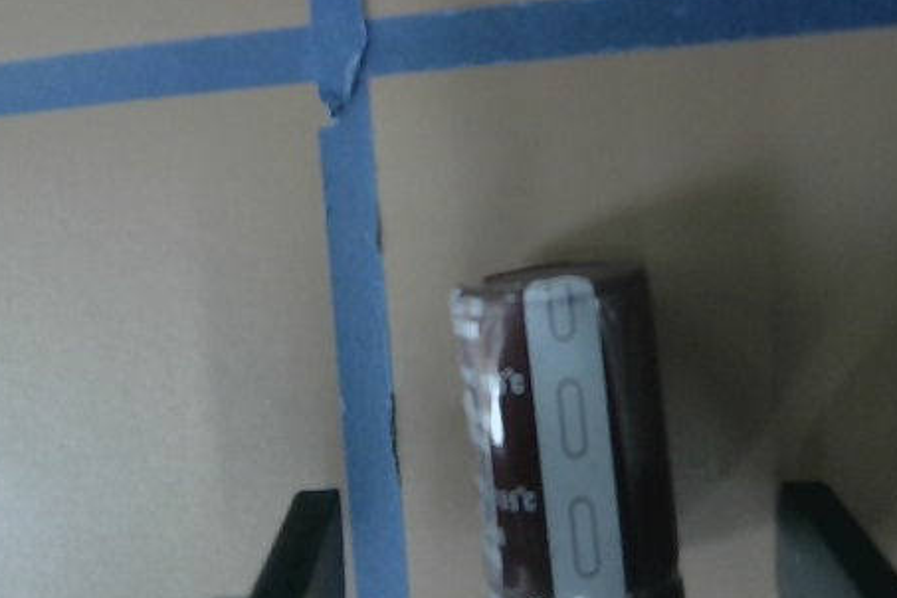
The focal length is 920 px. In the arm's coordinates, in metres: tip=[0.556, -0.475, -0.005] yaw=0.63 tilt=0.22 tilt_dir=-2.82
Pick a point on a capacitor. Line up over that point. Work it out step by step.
Capacitor: pixel (561, 454)
Spot straight below the gripper: (555, 526)
Gap right in the image ≈ 0.005 m
Gap up in the image ≈ 0.024 m
Image right, in the arm's axes = (cos(yaw), sin(yaw)) = (cos(0.63), sin(0.63)) = (0.808, 0.589)
Image up, in the arm's axes = (-sin(yaw), cos(yaw)) = (-0.589, 0.808)
Move = gap right × image right + gap up × image up = 0.005 × (0.808, 0.589) + 0.024 × (-0.589, 0.808) = (-0.010, 0.022) m
Goal = tip + move = (0.556, -0.475) + (-0.010, 0.022) = (0.546, -0.453) m
Distance to move = √((-0.010)² + 0.022²) = 0.024 m
Lined up to begin with (within 0.02 m)? 0.024 ≥ 0.02, so no
